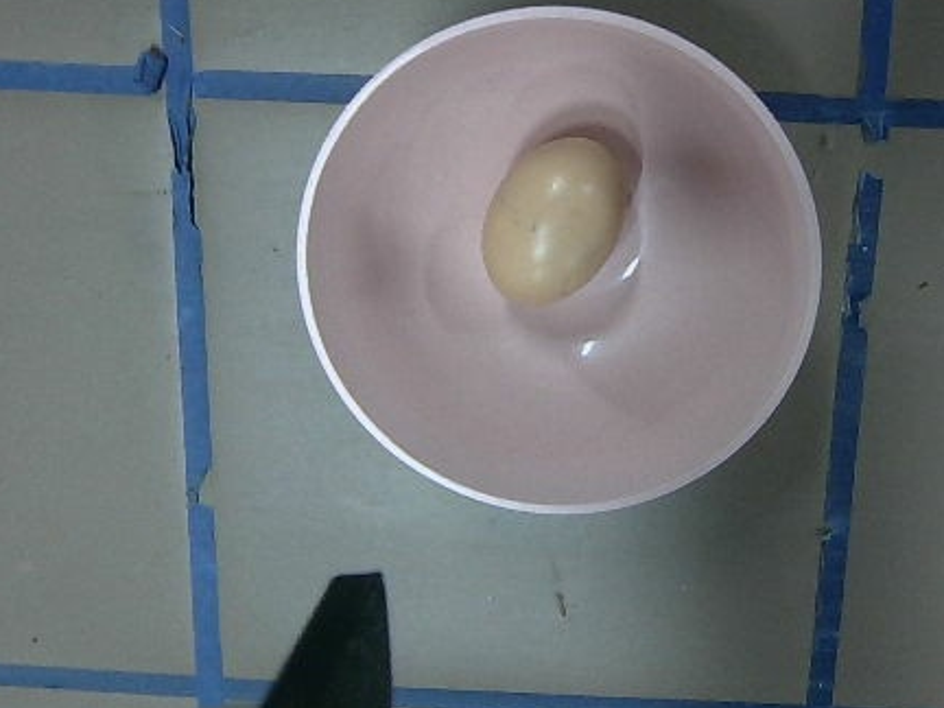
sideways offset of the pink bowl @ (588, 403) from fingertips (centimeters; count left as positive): +2.0
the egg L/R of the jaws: left
